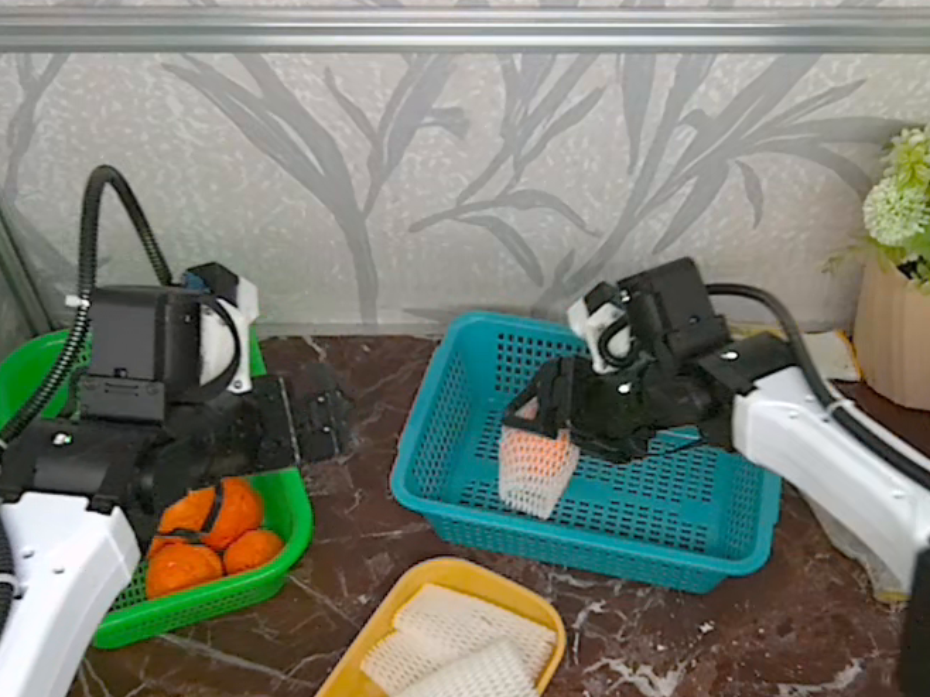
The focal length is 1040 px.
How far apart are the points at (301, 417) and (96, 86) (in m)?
0.527
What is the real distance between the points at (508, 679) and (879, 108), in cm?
68.3
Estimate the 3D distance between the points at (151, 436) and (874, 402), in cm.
85.2
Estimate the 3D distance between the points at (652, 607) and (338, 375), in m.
0.445
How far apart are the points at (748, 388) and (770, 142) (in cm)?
48.8
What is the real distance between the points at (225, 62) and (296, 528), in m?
0.453
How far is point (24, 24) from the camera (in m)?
0.962
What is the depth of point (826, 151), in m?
1.095
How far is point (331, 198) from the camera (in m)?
1.133
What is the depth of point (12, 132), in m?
1.057
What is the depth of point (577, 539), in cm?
92.1
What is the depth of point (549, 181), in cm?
111.8
